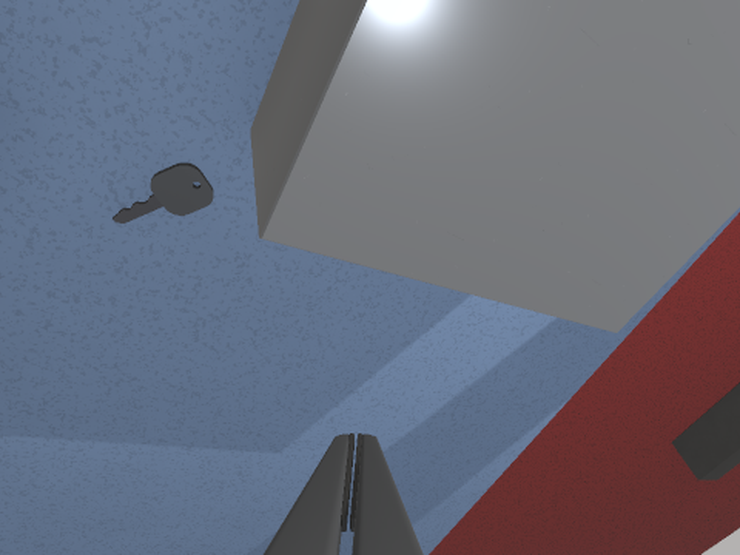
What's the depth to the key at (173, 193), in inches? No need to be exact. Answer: approx. 11 in
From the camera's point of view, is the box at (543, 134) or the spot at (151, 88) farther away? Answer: the spot at (151, 88)
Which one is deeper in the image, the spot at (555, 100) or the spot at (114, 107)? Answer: the spot at (114, 107)
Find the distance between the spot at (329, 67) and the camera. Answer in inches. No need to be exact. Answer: approx. 6 in
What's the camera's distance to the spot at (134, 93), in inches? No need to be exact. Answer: approx. 9 in
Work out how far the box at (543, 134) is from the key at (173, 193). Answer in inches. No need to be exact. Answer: approx. 7 in
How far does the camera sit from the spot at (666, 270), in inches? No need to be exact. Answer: approx. 10 in
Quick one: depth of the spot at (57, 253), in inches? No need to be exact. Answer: approx. 11 in
